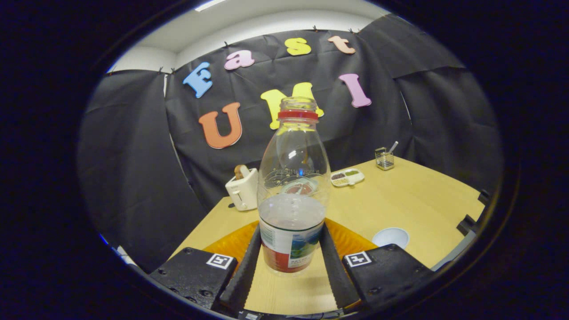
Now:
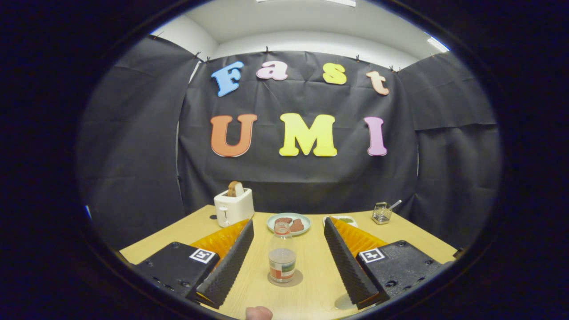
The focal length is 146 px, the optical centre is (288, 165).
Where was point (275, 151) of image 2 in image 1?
[267, 127]
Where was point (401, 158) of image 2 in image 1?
[388, 105]
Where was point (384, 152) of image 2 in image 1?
[368, 102]
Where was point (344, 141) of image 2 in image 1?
[327, 100]
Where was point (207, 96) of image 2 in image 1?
[187, 102]
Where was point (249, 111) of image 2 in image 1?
[230, 101]
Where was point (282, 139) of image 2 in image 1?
[269, 115]
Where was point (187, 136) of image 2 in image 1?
[183, 143]
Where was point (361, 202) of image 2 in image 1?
[362, 153]
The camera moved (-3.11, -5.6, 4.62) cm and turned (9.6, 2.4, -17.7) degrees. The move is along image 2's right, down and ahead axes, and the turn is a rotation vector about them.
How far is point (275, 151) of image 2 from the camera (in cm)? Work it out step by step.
Match in image 1: (267, 127)
Lens distortion: too large to triangulate
Depth ≈ 83.0 cm
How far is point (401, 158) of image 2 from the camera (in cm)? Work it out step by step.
Match in image 1: (388, 105)
Lens distortion: too large to triangulate
Depth ≈ 85.1 cm
